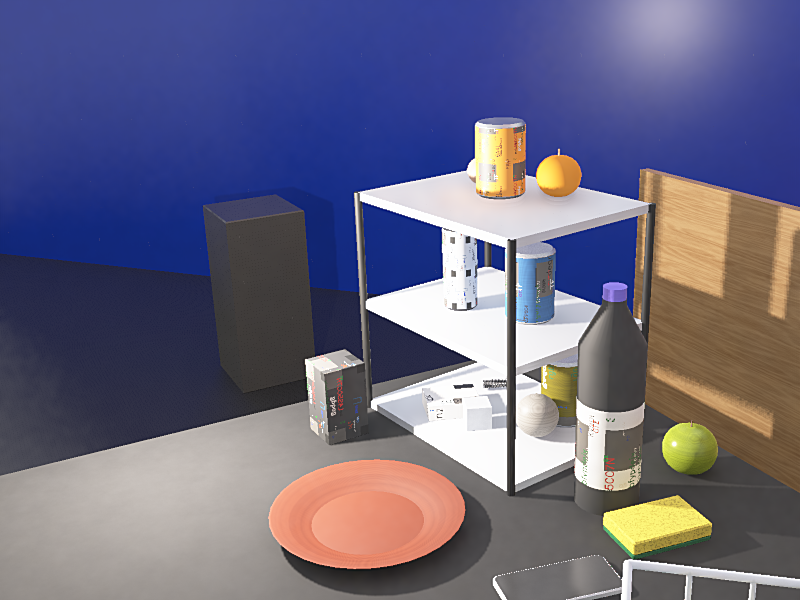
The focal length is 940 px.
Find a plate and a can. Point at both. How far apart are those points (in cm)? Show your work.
Plate: pixel (366, 514), depth ≈ 127.7 cm
Can: pixel (459, 270), depth ≈ 143.7 cm
Gap across the image ≈ 36.3 cm
Depth gap = 143.7 − 127.7 = 16.0 cm
Straight-line distance = √(gap across the image² + depth gap²) = √(36.3² + 16.0²) = 39.7 cm
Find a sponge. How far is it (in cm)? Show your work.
Position in the image: (656, 527)
Opposite edges: (612, 538), (701, 515)
Apparent span = √((701 − 612)² + (538 − 515)²) = 92 px
Physical span ≈ 11.9 cm
Distance from the camera = focal length × physical span ÷ apparent span = 940 × 11.9 ÷ 92 = 121.6 cm
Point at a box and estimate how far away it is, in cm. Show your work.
Position in the image: (337, 396)
Opposite edges: (334, 352), (341, 441)
Apparent span = √((341 − 334)² + (441 − 352)²) = 89 px
Physical span ≈ 14.0 cm
Distance from the camera = focal length × physical span ÷ apparent span = 940 × 14.0 ÷ 89 = 147.9 cm
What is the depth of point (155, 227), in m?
4.546
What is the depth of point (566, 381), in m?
1.439
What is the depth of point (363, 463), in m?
1.372
